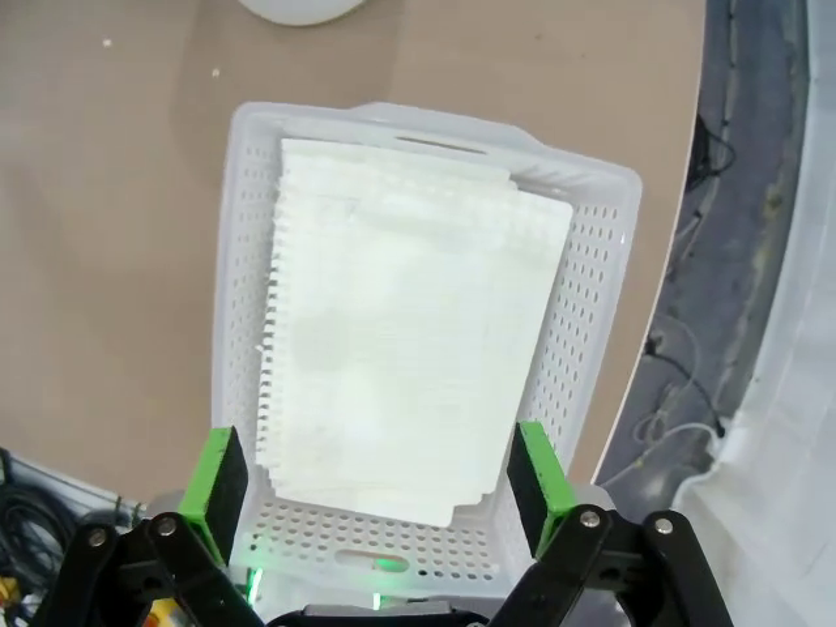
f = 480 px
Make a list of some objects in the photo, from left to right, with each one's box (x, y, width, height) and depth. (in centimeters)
1. white plastic basket: [213, 103, 428, 494], 33.0 cm
2. white paper notebook: [257, 141, 315, 384], 30.5 cm

